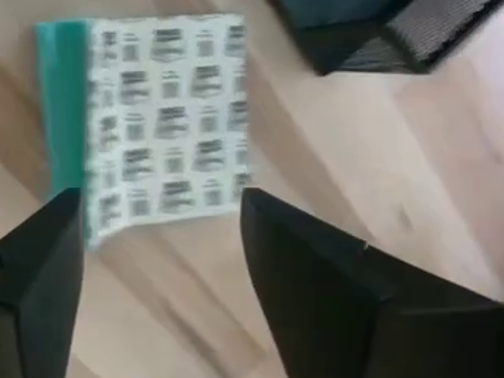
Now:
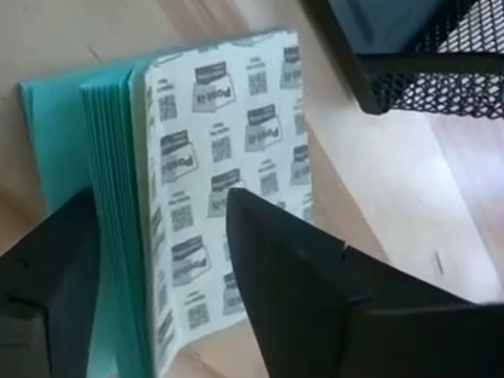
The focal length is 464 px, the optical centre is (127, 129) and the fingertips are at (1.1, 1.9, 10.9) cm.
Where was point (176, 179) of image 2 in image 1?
[133, 103]
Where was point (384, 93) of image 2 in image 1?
[333, 58]
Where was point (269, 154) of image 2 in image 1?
[210, 101]
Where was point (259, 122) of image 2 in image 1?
[204, 77]
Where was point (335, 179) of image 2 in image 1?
[295, 131]
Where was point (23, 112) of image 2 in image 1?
[35, 40]
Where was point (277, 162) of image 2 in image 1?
[217, 109]
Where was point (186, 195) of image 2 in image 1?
[141, 117]
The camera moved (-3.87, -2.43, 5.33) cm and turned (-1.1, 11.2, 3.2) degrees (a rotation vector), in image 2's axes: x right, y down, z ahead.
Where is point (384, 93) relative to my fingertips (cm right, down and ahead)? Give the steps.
Same point in image 1: (333, 58)
Lens distortion: small
Corrected for the turn = (333, 58) rotated by (1.1, -11.2, -3.2) degrees = (228, 45)
Parallax in x = 228 - 384 = -156 px
Pixels from centre = 228 - 127 = 101 px
Depth = (focal length * move right - pixels from centre * move ahead) / parallax = (464 * (-3.87) - 101 * 5.33) / (-156) = (-1795.68 - 538.33) / (-156) = -2334.01 / (-156) = 15.0 cm
Right of the camera = (x - centre x) * depth / focal length = (384 - 127) * 15.0 / 464 = 8.3 cm
Down from the camera = (y - centre y) * depth / focal length = (93 - 129) * 15.0 / 464 = -1.2 cm
Offset = (right, down, depth) - fingertips = (8.3, -1.2, 15.0) - (1.1, 1.9, 10.9) = (7.2, -3.1, 4.1) cm
Would closing now pinch that exact spot? no
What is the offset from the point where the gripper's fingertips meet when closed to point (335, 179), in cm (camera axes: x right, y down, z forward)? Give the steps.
Same point in image 1: (295, 131)
Lens distortion: small
Corrected for the turn = (295, 131) rotated by (1.1, -11.2, -3.2) degrees = (198, 116)
Parallax in x = 198 - 335 = -137 px
Pixels from centre = 198 - 127 = 71 px
Depth = (focal length * move right - pixels from centre * move ahead) / parallax = (464 * (-3.87) - 71 * 5.33) / (-137) = (-1795.68 - 378.43) / (-137) = -2174.11 / (-137) = 15.9 cm
Right of the camera = (x - centre x) * depth / focal length = (335 - 127) * 15.9 / 464 = 7.1 cm
Down from the camera = (y - centre y) * depth / focal length = (179 - 129) * 15.9 / 464 = 1.7 cm
Offset = (right, down, depth) - fingertips = (7.1, 1.7, 15.9) - (1.1, 1.9, 10.9) = (6.0, -0.2, 5.0) cm
Would closing now pinch that exact spot? no
